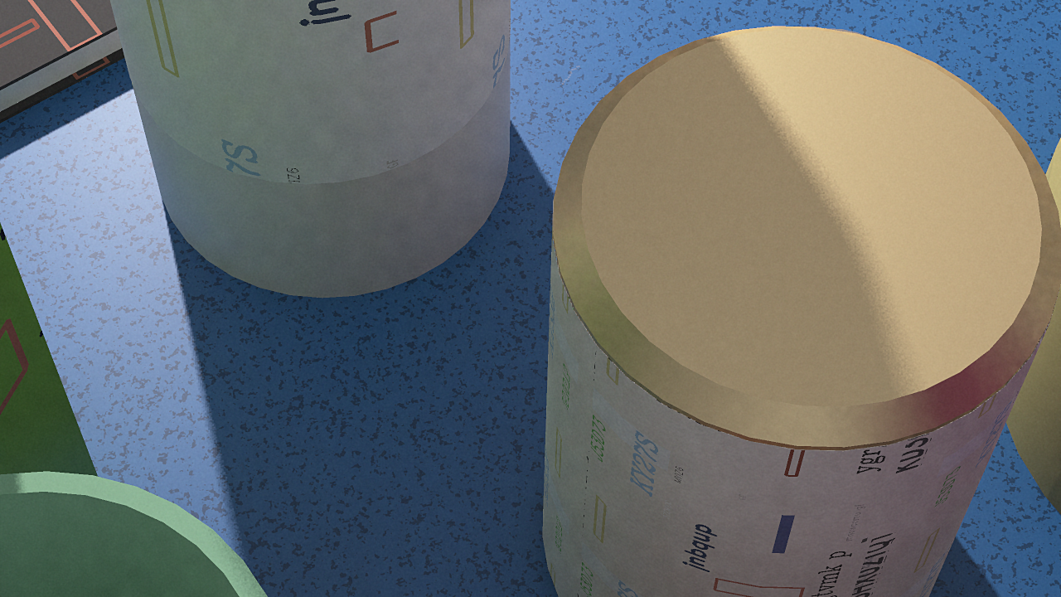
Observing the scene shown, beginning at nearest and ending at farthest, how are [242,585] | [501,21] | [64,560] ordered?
[242,585] < [64,560] < [501,21]

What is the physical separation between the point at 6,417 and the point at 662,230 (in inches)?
4.41

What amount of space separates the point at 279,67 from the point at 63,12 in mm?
109

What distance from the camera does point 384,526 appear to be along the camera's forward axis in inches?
14.83

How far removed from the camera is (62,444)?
340 mm

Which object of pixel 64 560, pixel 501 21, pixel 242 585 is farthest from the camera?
pixel 501 21

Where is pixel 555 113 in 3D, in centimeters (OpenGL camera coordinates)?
(0.6, 4.0, -43.0)

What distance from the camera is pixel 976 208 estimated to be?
283 mm

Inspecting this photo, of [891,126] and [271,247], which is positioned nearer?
[891,126]

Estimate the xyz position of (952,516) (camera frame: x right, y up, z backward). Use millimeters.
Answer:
(67, -34, -311)

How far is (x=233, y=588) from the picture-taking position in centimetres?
25.4

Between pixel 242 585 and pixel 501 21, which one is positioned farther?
pixel 501 21

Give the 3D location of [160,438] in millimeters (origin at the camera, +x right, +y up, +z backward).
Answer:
(-73, -27, -386)

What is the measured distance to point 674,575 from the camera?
0.311 m

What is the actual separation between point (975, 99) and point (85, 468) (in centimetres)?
16.9

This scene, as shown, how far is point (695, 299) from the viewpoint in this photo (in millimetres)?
274

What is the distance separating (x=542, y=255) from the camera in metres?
0.410

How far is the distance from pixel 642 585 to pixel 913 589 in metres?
0.046

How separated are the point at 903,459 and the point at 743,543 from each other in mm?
32

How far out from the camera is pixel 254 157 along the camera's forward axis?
1.198 ft

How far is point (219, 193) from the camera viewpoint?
1.250ft

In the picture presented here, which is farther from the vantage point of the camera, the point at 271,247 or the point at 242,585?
the point at 271,247
